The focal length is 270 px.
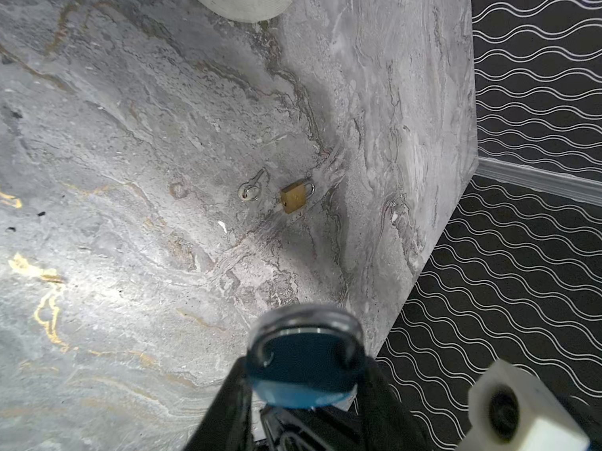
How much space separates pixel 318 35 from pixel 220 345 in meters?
0.31

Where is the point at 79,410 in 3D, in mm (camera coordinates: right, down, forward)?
(-170, 132, 217)

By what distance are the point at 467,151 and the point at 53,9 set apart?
718 millimetres

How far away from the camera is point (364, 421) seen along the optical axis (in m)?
0.07

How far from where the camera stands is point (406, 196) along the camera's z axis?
473 millimetres

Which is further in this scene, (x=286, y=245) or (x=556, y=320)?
(x=556, y=320)

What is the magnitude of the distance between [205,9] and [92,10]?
64 mm

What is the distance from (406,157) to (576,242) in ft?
1.61

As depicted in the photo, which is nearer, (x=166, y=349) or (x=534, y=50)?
(x=166, y=349)

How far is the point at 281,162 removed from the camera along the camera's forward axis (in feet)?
0.85

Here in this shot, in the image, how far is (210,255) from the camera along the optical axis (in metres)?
0.24

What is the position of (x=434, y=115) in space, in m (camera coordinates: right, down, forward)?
(0.226, -0.175, 0.437)

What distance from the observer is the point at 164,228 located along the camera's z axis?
0.21 metres

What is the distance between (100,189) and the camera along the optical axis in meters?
0.17

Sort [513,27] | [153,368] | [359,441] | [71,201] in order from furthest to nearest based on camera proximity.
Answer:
[513,27], [153,368], [71,201], [359,441]

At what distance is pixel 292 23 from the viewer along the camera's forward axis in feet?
0.70

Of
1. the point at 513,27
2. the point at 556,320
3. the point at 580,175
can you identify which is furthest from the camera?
the point at 580,175

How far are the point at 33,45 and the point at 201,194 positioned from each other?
0.382ft

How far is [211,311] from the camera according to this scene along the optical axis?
0.878 ft

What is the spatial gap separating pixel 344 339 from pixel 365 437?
0.077 feet

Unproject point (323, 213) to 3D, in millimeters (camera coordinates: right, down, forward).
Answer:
(28, -16, 331)

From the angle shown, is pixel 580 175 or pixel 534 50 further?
pixel 580 175

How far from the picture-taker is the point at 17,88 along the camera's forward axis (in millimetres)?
132
